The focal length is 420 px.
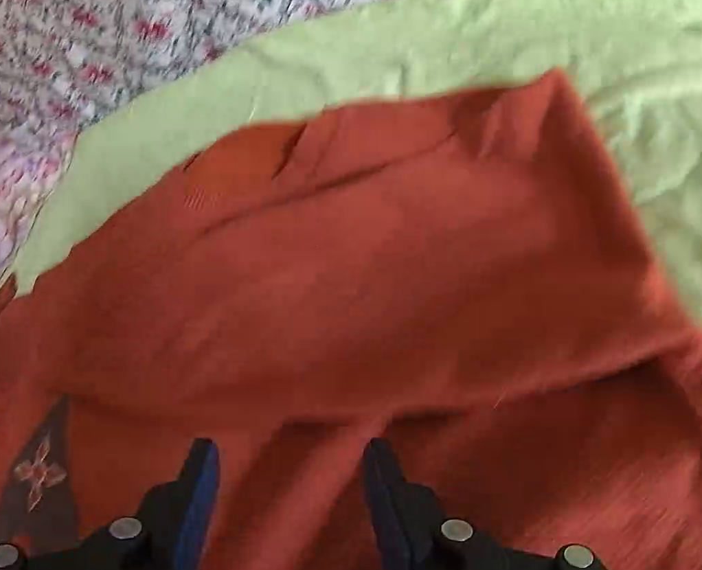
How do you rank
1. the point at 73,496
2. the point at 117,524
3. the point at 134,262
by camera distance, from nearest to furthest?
the point at 117,524 → the point at 73,496 → the point at 134,262

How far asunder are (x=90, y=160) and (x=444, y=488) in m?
0.610

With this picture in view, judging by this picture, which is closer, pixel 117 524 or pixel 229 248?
pixel 117 524

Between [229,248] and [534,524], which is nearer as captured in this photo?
[534,524]

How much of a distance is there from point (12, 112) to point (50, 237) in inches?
13.82

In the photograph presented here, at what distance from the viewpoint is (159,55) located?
46.1 centimetres

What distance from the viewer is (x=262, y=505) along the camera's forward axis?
6.12 inches

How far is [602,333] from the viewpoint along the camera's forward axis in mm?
130

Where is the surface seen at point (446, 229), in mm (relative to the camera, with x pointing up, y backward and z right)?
(29, -212, 49)

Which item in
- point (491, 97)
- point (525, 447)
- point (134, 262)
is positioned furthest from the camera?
point (134, 262)

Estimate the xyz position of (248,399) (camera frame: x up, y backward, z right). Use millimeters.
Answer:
(-55, -197, -49)

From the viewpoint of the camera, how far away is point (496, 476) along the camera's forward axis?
0.408 ft

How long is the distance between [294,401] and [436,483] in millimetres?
78

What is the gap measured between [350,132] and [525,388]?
198 millimetres

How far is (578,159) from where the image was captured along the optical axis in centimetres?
19.2

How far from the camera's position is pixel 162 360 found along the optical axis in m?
0.235

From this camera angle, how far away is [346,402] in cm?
17.2

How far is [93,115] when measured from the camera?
22.32 inches

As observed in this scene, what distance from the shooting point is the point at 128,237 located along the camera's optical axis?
0.325 metres

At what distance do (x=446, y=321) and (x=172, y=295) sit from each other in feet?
0.594

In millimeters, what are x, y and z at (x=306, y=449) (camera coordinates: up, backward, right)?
(-68, -166, -18)

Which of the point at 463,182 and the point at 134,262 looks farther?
the point at 134,262

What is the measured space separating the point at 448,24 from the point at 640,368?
33.4cm
